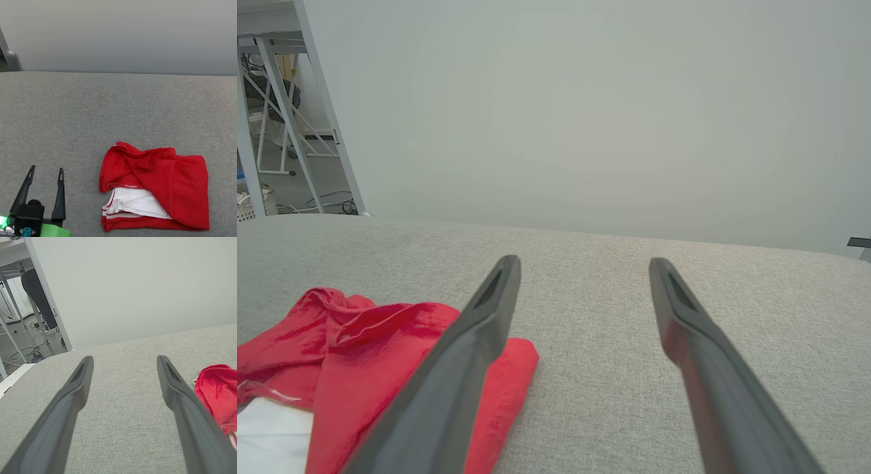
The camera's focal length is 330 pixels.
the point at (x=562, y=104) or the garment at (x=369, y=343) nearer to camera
The garment at (x=369, y=343).
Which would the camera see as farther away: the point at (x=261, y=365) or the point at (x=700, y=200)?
The point at (x=700, y=200).
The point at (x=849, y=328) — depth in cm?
Approx. 29.1cm.
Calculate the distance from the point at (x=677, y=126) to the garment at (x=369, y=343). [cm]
Approx. 58.2cm.
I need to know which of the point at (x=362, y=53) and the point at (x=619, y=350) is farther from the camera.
The point at (x=362, y=53).
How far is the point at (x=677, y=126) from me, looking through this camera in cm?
Approx. 59.4cm.
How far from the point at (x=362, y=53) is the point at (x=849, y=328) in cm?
Approx. 92.4cm.
